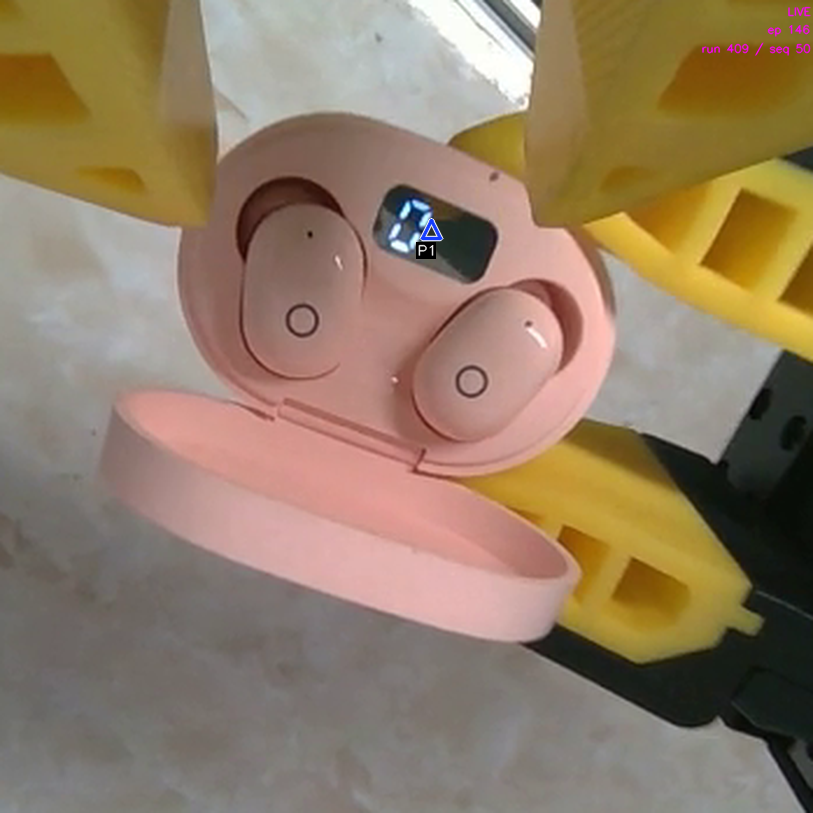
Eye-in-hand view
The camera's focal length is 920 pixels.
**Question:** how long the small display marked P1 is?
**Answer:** 15 mm

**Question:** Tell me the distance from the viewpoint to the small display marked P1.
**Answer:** 115 mm

